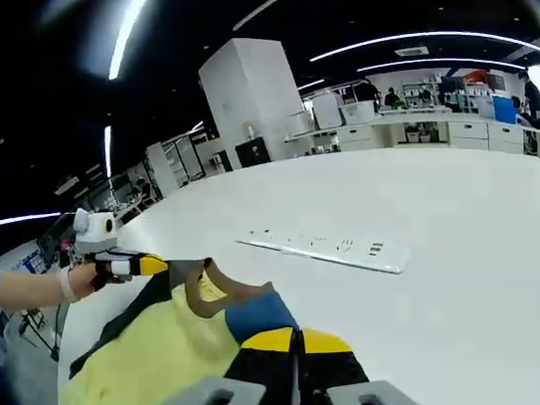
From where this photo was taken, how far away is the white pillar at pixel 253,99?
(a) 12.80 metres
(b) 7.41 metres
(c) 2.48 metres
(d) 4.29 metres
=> (c)
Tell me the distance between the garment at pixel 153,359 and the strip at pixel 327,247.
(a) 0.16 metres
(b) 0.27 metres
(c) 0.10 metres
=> (b)
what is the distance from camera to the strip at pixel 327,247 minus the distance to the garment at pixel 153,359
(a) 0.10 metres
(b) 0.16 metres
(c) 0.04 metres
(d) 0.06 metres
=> (a)
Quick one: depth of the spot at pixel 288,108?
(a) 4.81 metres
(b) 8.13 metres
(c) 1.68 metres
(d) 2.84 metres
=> (d)
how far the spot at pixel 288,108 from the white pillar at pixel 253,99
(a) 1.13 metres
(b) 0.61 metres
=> (b)
